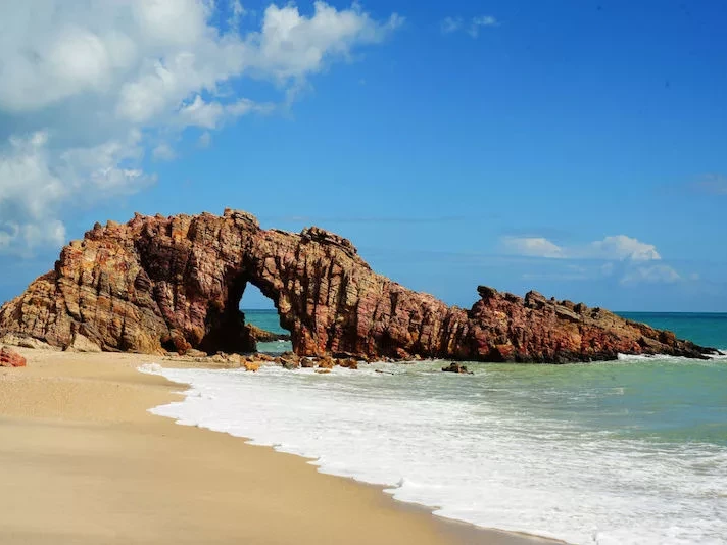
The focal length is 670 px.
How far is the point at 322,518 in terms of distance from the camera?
7094 mm

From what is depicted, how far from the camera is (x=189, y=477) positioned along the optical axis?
8.66 metres

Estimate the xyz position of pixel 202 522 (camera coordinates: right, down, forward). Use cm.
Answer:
(-159, 247, 658)

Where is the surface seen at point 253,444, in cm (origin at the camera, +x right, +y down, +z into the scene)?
(-190, 298, 1154)

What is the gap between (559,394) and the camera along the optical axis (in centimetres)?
2289

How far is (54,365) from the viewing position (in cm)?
2428

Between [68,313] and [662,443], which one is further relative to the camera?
[68,313]

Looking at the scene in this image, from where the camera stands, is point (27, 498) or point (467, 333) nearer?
point (27, 498)

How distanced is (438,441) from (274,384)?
12.1 meters

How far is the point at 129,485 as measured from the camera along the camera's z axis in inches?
311

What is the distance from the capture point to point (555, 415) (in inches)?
679

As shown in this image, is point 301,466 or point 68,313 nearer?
point 301,466

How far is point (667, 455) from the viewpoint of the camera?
39.7ft

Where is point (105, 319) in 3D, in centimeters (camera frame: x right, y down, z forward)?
(-1345, 248, 3461)

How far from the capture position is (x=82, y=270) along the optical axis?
35.4 m

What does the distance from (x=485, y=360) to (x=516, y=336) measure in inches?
92.9

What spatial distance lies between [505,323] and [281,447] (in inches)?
1199

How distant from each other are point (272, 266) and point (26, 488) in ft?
102

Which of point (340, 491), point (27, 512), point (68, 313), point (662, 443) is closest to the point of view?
point (27, 512)

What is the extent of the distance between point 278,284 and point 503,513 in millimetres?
31476

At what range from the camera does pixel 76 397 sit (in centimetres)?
1552

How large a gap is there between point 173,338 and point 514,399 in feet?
71.2

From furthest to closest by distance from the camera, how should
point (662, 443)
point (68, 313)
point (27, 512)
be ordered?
1. point (68, 313)
2. point (662, 443)
3. point (27, 512)
